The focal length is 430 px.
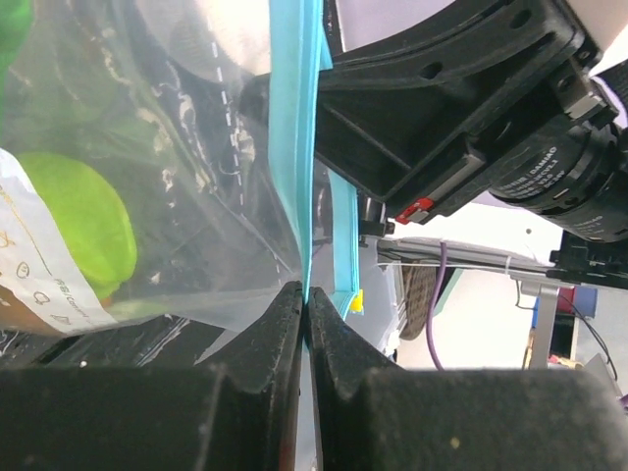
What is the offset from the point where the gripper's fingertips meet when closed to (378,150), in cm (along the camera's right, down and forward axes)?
(3.3, -5.8, 4.6)

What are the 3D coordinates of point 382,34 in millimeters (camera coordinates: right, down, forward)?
(108, -316, 670)

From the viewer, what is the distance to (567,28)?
139 millimetres

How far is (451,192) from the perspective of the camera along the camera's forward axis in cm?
18.6

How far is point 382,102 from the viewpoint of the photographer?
17.8 centimetres

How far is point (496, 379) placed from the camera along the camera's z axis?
3.3 cm

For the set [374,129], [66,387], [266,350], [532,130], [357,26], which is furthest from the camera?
[357,26]

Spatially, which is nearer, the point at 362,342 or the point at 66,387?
the point at 66,387

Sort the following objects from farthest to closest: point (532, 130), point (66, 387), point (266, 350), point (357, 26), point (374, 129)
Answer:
point (357, 26) > point (374, 129) > point (532, 130) > point (266, 350) > point (66, 387)

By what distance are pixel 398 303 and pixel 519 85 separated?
915 mm

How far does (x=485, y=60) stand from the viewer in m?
0.15

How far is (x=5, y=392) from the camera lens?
0.03 m

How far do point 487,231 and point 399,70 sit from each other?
0.36m

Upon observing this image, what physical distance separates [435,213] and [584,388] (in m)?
0.17

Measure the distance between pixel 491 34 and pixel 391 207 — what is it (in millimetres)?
82

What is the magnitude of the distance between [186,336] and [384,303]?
58.0 centimetres

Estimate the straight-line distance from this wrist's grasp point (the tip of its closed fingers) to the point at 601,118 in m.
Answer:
0.14

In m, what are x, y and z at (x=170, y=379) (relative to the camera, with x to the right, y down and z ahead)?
(-0.011, 0.011, 0.033)

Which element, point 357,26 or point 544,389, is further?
point 357,26

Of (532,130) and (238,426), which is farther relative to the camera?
(532,130)

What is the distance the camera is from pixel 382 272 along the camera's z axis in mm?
912

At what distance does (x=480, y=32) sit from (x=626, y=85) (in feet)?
0.24

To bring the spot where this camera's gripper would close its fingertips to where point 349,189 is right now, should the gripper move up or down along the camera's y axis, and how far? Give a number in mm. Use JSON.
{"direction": "up", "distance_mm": 42}

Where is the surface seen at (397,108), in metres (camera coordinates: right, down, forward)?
(0.036, -0.054, 0.180)

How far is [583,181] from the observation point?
0.623 feet

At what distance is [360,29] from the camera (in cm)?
67.1

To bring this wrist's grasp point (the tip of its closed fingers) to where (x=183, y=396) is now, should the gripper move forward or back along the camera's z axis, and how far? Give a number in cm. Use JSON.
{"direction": "back", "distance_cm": 11.7}
